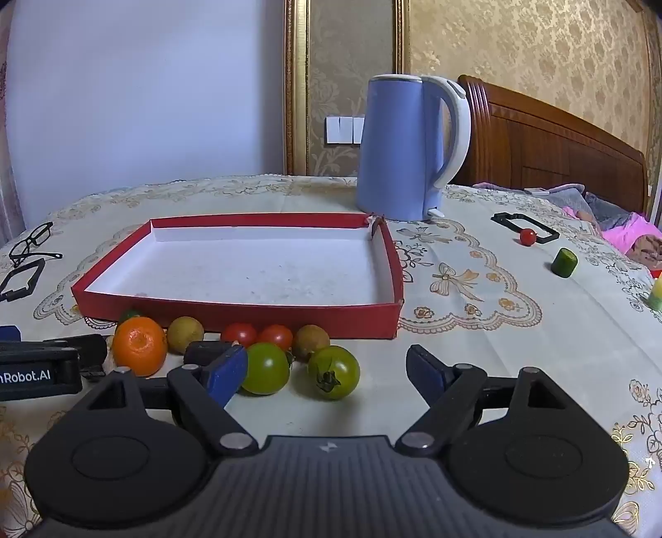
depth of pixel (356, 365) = 7.4 inches
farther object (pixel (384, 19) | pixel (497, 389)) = pixel (384, 19)
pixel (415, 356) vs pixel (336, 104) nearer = pixel (415, 356)
